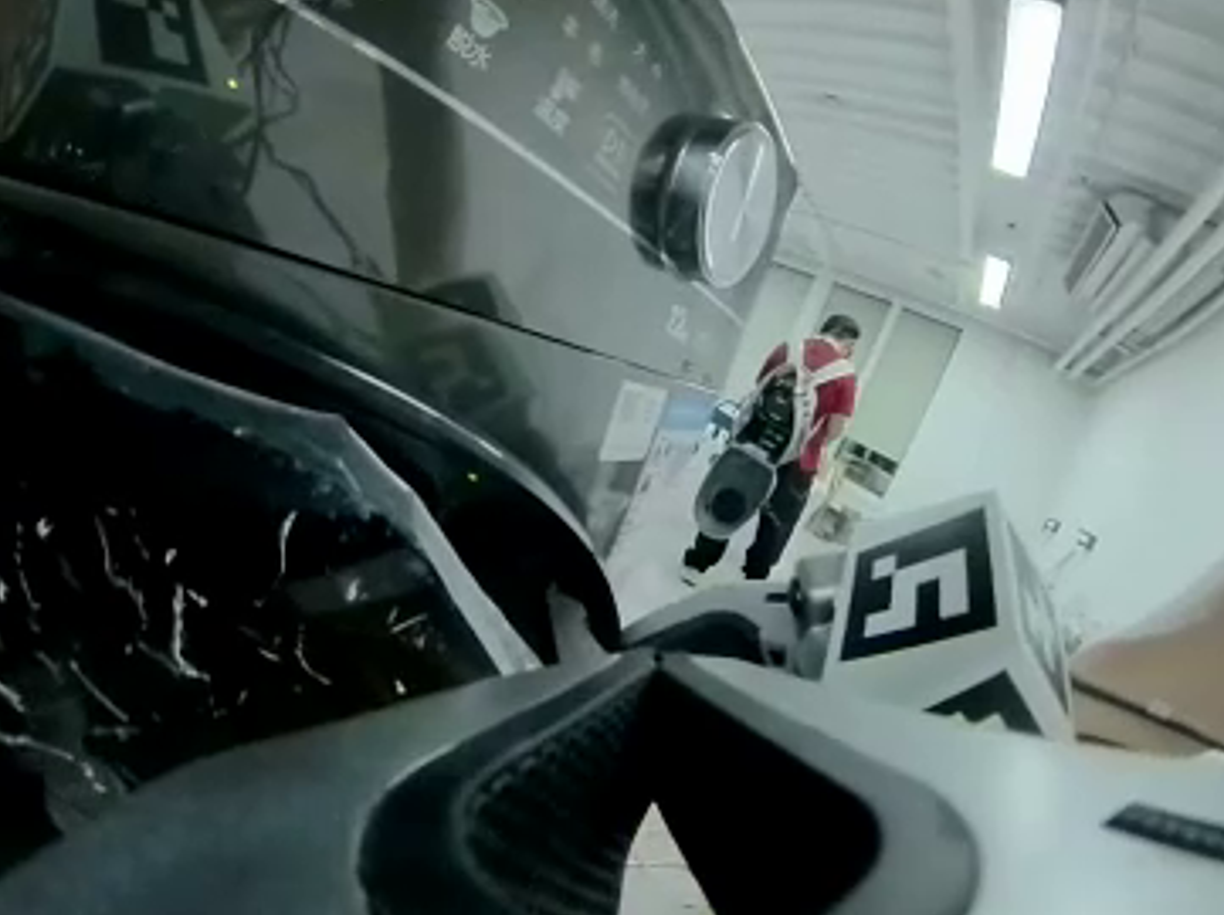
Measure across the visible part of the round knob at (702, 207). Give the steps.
Physical size ≈ 5.9 cm
Edges: (695, 281), (711, 116)
Size in pixels = sqrt((711 - 695)^2 + (281 - 116)^2) = 166 px
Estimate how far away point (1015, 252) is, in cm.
336.9
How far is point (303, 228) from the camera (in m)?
0.086
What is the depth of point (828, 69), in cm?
256.7
